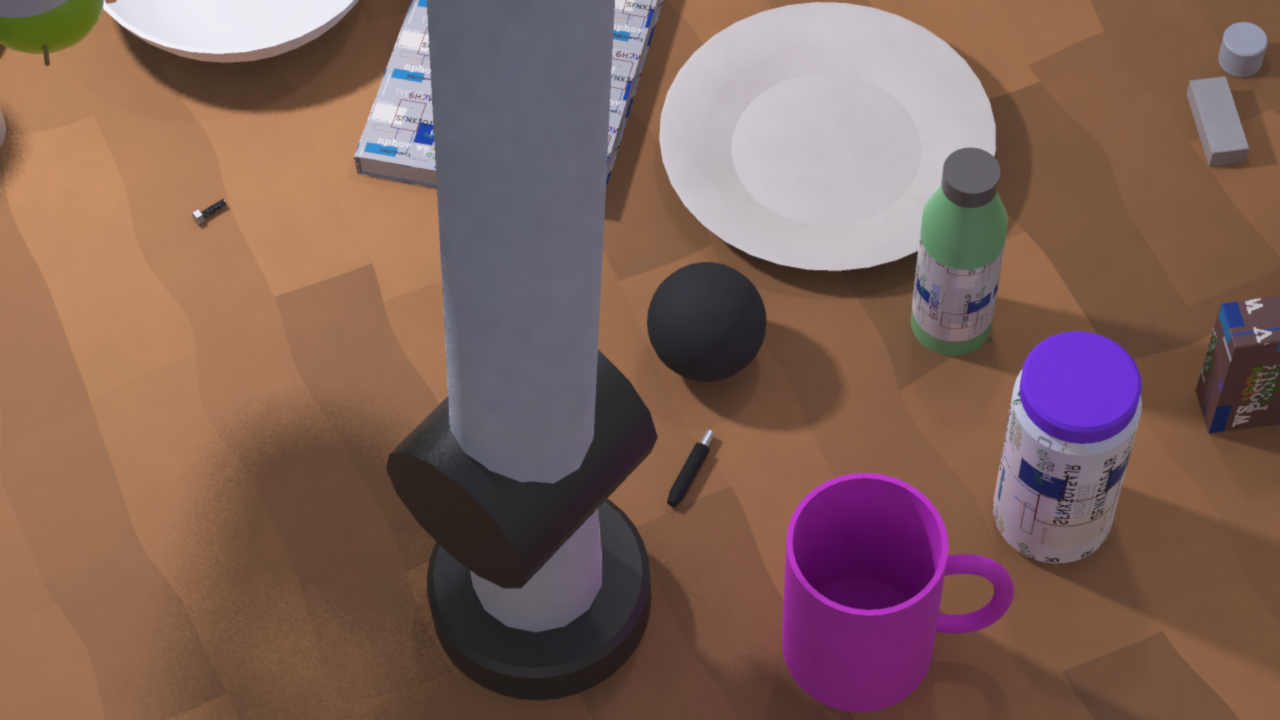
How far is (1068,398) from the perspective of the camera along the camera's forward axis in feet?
4.24

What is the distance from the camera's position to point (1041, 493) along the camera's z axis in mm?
1339

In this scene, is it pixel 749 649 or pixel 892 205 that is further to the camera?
pixel 892 205

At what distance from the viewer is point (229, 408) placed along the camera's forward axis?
1469 mm

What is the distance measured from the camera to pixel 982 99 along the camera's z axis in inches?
60.87

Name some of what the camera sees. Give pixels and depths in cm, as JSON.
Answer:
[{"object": "plug", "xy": [690, 469], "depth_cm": 142.9}, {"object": "bolt", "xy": [208, 211], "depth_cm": 153.5}]

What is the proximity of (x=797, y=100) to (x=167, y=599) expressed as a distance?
1.577 ft

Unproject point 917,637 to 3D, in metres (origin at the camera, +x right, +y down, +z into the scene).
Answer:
(0.139, 0.139, 1.306)

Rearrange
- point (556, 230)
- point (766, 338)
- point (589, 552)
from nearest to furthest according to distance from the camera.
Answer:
point (556, 230)
point (589, 552)
point (766, 338)

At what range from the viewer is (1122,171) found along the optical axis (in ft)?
5.05

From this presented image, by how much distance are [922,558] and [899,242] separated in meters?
0.23

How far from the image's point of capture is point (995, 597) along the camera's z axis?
1.32 meters

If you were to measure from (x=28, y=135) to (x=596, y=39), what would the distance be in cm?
73.5

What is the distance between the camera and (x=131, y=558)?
1.42 metres

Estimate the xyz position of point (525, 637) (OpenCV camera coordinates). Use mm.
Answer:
(-59, 144, 1348)

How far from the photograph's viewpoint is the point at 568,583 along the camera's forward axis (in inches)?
51.86

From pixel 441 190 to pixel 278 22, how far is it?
612 millimetres

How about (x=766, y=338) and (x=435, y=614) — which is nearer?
(x=435, y=614)
